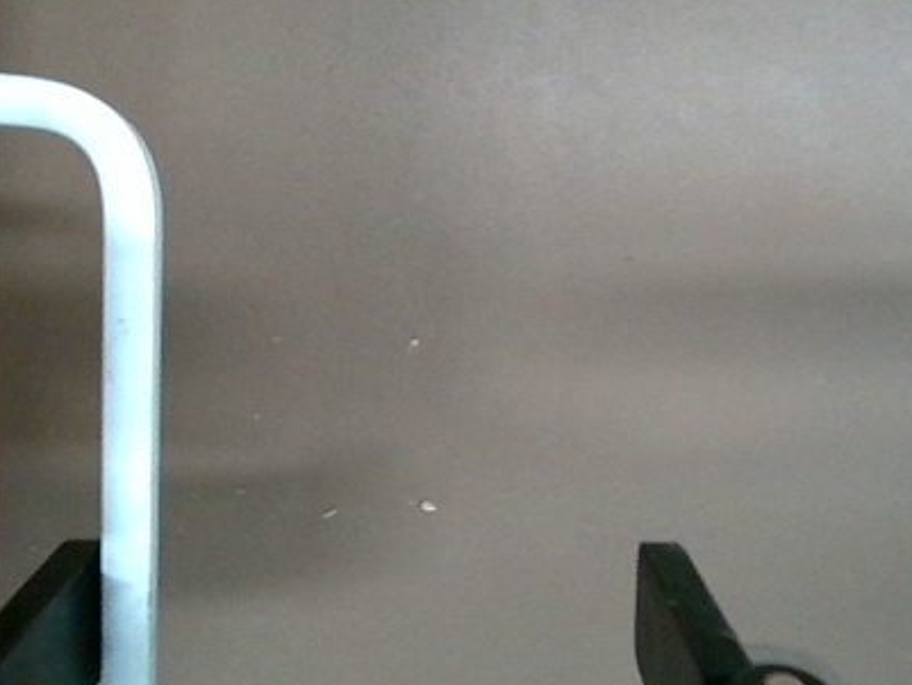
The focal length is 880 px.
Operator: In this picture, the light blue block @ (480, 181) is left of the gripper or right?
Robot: I can't spot any light blue block.
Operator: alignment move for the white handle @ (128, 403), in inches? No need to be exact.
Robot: 1 inch left, 2 inches up
